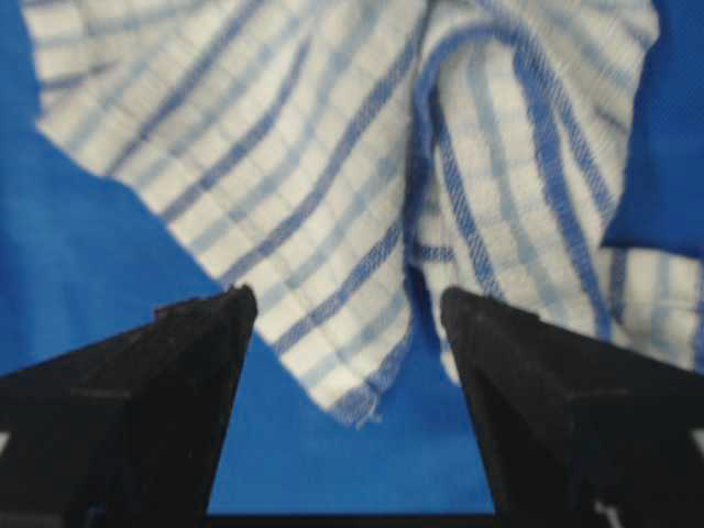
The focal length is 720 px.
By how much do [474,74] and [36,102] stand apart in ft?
0.43

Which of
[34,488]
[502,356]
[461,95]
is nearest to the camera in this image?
[34,488]

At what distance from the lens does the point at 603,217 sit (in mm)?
207

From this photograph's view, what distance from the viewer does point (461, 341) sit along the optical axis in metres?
0.14

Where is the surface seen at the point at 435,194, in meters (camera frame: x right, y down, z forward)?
(0.026, -0.024, 0.214)

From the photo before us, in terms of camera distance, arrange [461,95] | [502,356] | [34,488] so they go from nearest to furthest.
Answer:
[34,488] → [502,356] → [461,95]

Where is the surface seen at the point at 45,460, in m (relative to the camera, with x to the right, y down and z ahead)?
(-0.030, 0.019, 0.071)

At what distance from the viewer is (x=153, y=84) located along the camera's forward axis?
0.21 meters

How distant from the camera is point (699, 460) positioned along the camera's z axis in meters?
0.07

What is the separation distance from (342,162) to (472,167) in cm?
3.7

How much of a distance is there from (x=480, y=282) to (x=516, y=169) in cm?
3.3

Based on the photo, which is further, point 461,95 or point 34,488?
point 461,95

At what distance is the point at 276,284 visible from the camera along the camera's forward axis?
22.0cm

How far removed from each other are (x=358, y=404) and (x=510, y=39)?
11.5 centimetres

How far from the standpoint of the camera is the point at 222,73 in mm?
213

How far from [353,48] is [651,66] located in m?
0.10

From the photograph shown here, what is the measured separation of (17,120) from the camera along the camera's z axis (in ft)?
0.72

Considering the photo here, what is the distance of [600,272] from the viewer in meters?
0.21

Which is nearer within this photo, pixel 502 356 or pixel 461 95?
pixel 502 356

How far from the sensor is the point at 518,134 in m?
0.20

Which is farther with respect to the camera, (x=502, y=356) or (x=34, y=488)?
(x=502, y=356)

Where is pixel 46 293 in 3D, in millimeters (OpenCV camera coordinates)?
(-93, 6, 220)

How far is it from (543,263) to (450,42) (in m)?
0.07
